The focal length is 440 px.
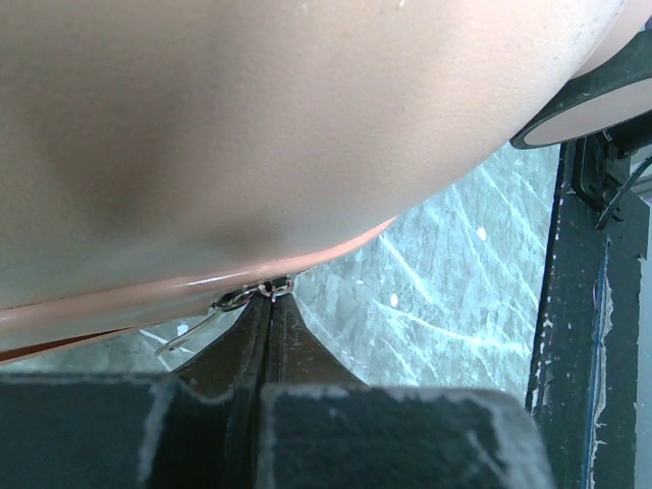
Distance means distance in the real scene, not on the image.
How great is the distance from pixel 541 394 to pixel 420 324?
0.406 ft

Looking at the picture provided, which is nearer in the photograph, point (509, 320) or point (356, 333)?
point (356, 333)

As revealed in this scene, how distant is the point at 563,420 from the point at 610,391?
61 mm

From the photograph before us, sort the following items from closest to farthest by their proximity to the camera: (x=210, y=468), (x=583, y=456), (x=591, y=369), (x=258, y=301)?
(x=210, y=468), (x=258, y=301), (x=583, y=456), (x=591, y=369)

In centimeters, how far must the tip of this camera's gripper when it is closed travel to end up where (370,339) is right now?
15.2

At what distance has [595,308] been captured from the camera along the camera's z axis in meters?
0.404

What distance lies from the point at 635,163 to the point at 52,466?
1.886ft

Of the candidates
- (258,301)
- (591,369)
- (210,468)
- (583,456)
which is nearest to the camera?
(210,468)

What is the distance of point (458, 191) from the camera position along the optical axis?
1.180 feet

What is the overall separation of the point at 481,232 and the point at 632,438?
21.6 cm

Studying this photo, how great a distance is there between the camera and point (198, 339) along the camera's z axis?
9.22 inches

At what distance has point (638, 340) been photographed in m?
0.418

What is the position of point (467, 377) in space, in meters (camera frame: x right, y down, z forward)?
(0.099, 0.094, 0.318)

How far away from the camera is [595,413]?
0.366 meters

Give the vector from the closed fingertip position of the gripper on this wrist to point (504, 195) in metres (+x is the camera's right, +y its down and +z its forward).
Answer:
(0.168, -0.060, 0.237)

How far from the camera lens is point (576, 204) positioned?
0.430 m

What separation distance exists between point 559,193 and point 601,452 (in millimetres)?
222

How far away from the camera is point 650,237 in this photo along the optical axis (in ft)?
1.551

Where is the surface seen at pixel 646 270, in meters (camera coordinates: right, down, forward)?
(0.314, 0.026, 0.453)

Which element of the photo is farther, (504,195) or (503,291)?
(504,195)

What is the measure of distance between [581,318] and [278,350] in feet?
1.251

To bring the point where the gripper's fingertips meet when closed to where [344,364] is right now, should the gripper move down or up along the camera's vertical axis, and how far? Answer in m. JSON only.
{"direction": "down", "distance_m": 0.056}

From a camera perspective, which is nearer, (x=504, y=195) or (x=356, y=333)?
(x=356, y=333)

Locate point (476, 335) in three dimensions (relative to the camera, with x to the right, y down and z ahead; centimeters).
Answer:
(11.0, 6.7, 33.1)

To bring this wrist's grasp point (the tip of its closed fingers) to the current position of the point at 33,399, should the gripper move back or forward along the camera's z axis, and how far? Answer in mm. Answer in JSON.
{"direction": "back", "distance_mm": 117}

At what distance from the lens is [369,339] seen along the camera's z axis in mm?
286

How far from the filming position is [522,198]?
1.296ft
